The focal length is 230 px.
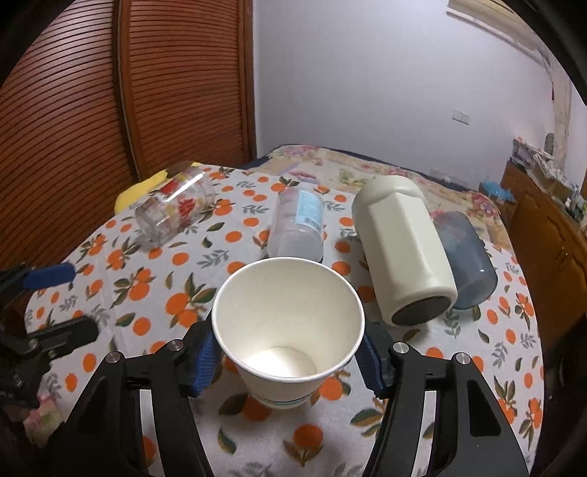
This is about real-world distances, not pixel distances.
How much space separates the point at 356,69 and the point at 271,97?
887 millimetres

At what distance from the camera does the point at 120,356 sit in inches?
2.39

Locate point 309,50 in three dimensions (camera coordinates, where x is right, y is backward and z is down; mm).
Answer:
(197, -1458, -1725)

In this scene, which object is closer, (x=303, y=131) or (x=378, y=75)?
(x=378, y=75)

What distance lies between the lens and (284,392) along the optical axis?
8.5cm

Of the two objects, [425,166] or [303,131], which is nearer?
[425,166]

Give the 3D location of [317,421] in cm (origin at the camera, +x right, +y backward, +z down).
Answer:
(2.2, -12.4, 12.8)

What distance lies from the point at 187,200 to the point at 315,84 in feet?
6.613

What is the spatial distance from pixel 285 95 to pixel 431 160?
1.505m

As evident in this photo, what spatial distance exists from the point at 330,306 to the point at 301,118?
2222mm

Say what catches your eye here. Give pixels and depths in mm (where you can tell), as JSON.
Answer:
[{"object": "blue-grey cup", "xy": [466, 257], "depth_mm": 171}, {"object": "slatted wooden door", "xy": [110, 92]}, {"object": "cream tumbler", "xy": [402, 253], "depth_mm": 163}, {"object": "white paper cup", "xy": [288, 323], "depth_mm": 133}, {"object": "orange-print tablecloth", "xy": [257, 433], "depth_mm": 116}, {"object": "floral-covered bed", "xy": [367, 169], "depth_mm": 1143}]

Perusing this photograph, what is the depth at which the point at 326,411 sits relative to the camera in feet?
0.426

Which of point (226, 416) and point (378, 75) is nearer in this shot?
point (226, 416)

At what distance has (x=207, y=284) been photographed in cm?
21.8

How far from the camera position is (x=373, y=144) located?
1.838 meters

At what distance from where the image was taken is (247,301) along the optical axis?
117 mm

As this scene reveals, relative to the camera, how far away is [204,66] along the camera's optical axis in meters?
0.730

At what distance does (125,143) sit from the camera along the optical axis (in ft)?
1.942
